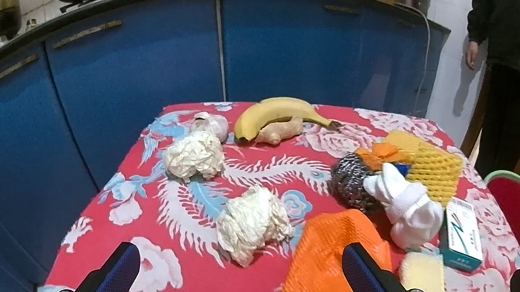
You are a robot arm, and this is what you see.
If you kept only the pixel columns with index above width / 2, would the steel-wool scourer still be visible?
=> Yes
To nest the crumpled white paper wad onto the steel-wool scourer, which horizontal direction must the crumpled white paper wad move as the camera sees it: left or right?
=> Right
